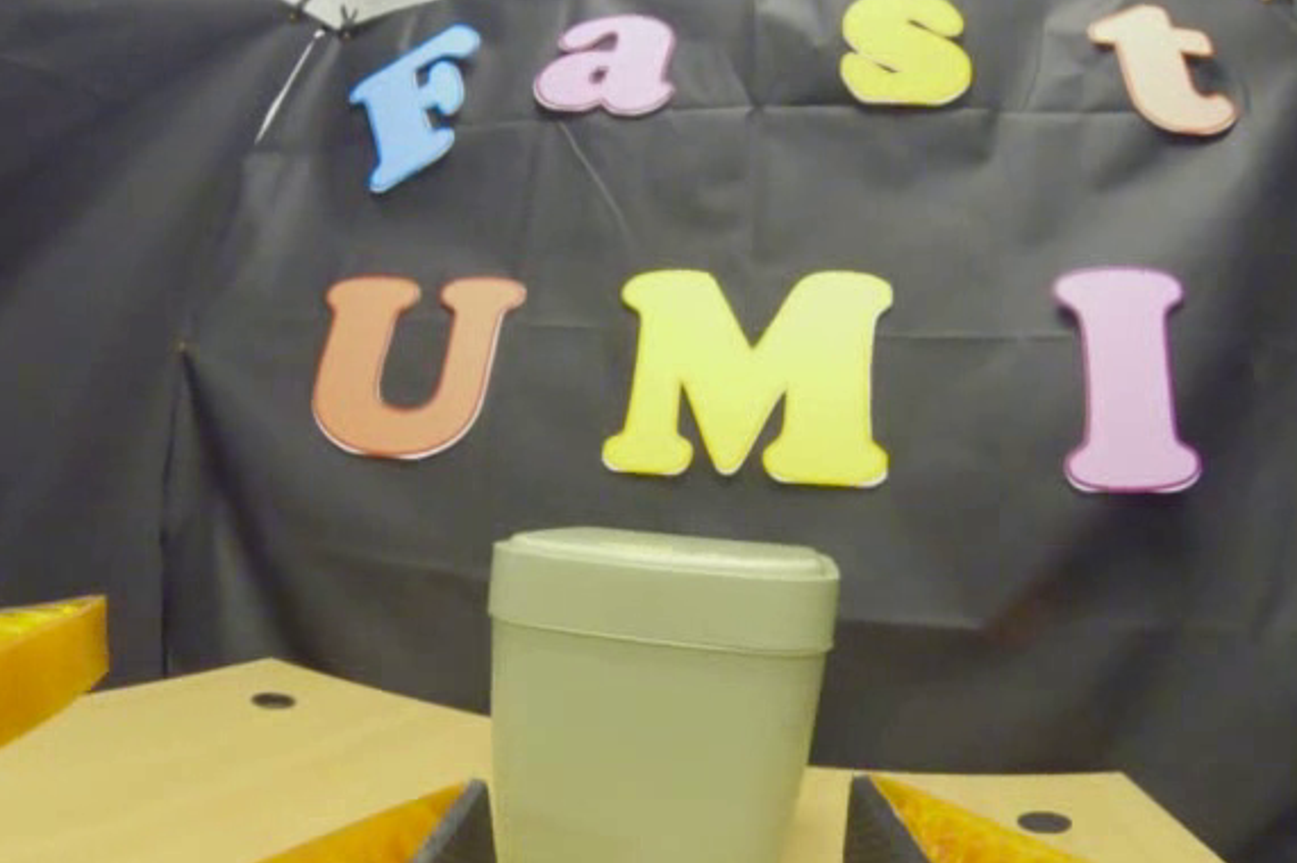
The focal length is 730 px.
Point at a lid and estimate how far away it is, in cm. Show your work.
Pixel: (596, 582)
Opposite edges: (493, 573), (835, 604)
Span in pixels = √((835 − 493)² + (604 − 573)²) = 343 px
Actual span ≈ 18.7 cm
Distance = focal length × actual span / span in pixels = 730 × 18.7 / 343 = 39.8 cm
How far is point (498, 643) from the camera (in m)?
0.395
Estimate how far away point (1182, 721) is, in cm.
65.8
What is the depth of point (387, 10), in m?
1.103
